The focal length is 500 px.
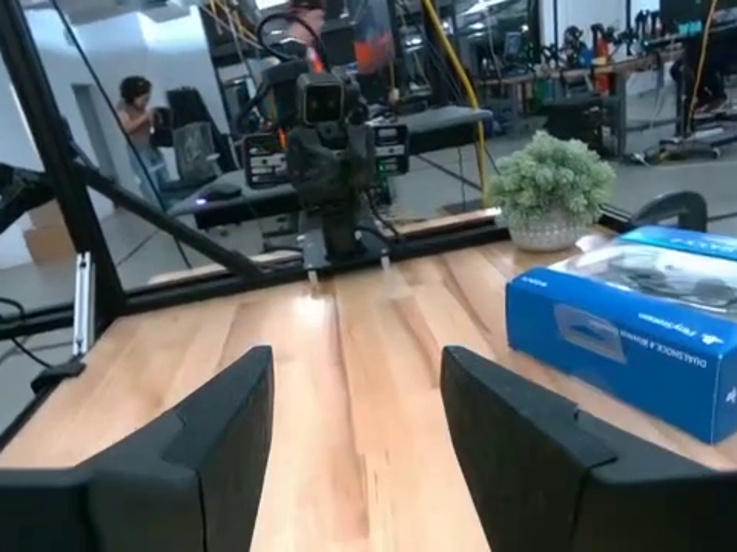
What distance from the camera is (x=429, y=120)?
1200mm

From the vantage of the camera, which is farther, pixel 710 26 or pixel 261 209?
pixel 710 26

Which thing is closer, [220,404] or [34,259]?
[220,404]

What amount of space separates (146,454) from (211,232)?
1195 mm

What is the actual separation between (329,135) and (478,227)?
1.041 feet

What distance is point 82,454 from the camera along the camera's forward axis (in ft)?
1.346

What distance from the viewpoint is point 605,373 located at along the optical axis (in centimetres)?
38.3

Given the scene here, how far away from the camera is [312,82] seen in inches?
20.76

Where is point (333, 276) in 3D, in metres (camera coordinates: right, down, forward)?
(-0.052, 0.001, 0.725)

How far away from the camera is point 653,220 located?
0.655m

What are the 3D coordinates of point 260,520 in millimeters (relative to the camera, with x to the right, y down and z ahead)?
(-71, 159, 316)

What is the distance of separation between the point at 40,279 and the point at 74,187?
4.668 meters

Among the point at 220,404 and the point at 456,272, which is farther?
the point at 456,272

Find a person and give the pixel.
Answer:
[137,114]

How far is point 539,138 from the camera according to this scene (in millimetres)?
656

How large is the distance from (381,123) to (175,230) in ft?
1.097

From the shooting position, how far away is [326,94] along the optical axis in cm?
53.5

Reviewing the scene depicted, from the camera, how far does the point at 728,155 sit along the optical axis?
4.207 metres
